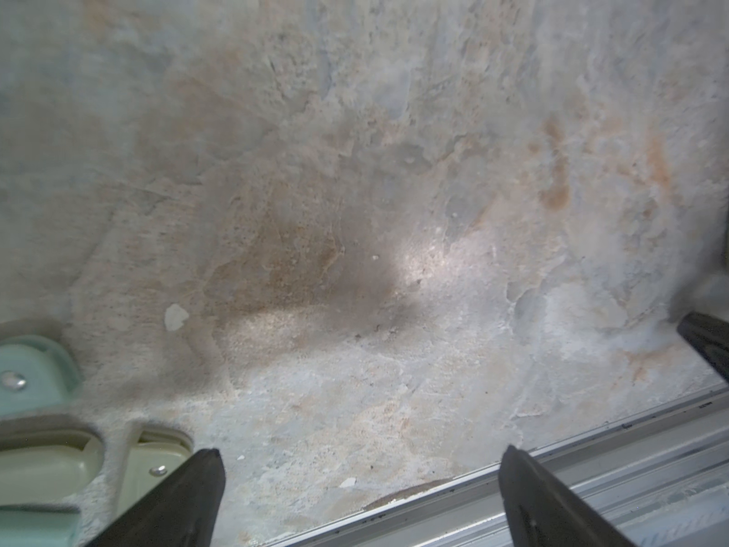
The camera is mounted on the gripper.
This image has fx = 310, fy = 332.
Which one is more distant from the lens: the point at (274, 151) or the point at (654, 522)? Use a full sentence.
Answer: Seen from the camera, of the point at (274, 151) and the point at (654, 522) the further one is the point at (654, 522).
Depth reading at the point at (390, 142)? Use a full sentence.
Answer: The distance from the camera to the point at (390, 142) is 9.2 cm.
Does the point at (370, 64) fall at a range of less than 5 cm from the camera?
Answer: nope
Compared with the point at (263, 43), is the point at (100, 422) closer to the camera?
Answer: nope
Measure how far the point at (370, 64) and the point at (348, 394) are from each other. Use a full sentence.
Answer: The distance of the point at (370, 64) from the point at (348, 394) is about 10.6 cm.
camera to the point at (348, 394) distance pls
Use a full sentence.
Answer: Measured from the camera, the point at (348, 394) is 12.4 cm away.
